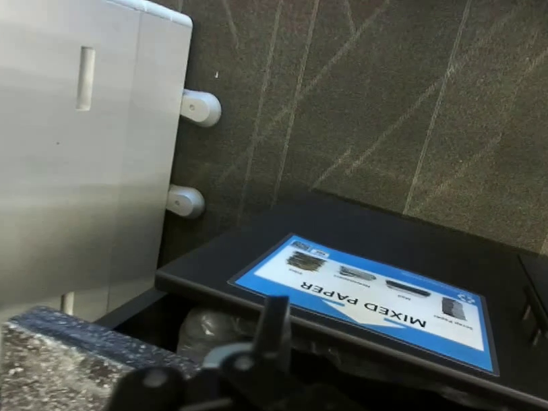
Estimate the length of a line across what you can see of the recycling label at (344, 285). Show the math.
Actual size ≈ 28.5 cm
Opposite edges: (264, 258), (490, 335)
Size in the image = √((490 − 264)² + (335 − 258)²) = 239 px
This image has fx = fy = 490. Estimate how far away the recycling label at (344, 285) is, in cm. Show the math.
Distance = focal length × actual size ÷ size in the image = 490 × 28.5 ÷ 239 = 58.4 cm
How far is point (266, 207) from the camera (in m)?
1.20
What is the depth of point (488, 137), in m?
1.04
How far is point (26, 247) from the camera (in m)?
0.80
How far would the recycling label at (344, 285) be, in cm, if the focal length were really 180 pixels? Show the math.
Distance = focal length × actual size ÷ size in the image = 180 × 28.5 ÷ 239 = 21.5 cm
